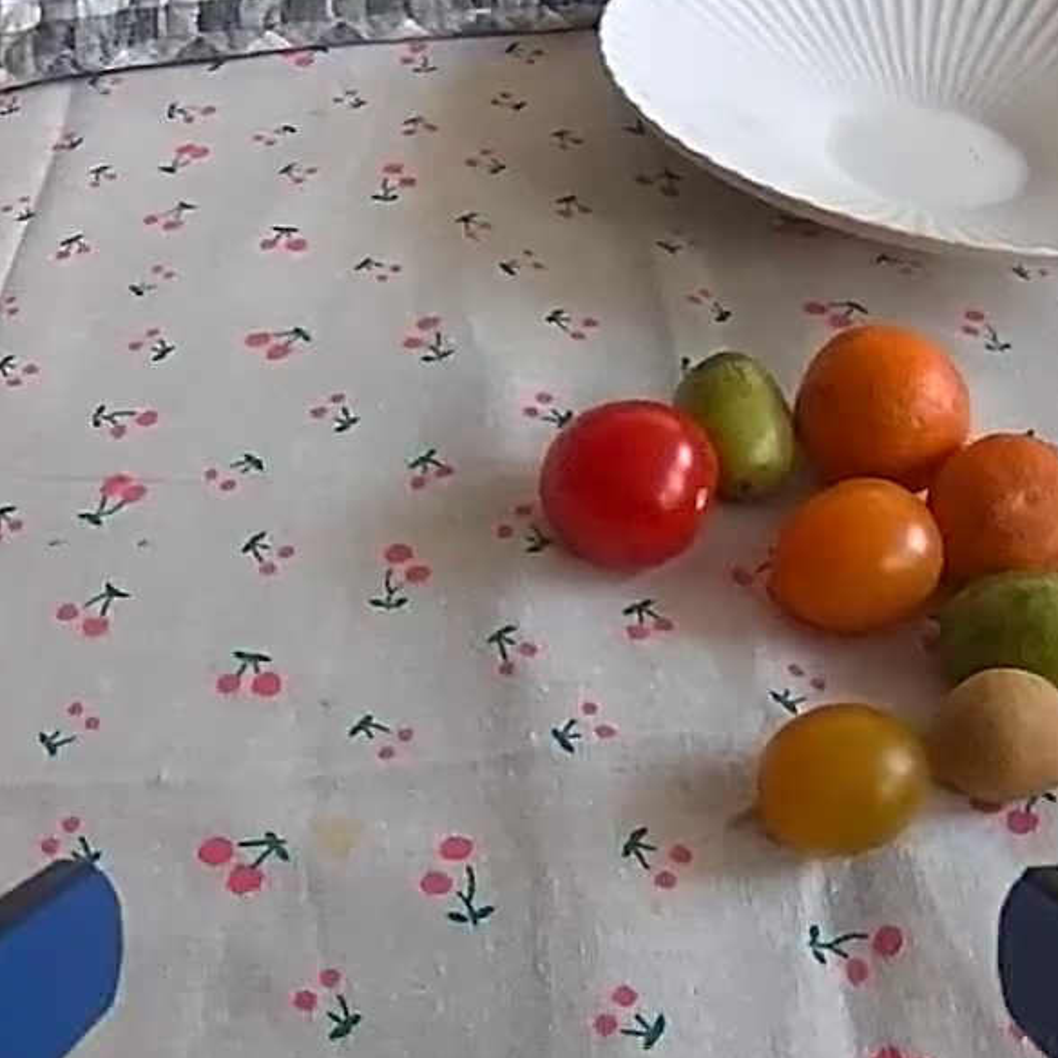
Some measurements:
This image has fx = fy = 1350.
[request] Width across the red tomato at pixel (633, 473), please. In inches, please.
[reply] 1.4 in
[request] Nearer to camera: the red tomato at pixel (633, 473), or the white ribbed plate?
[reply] The red tomato
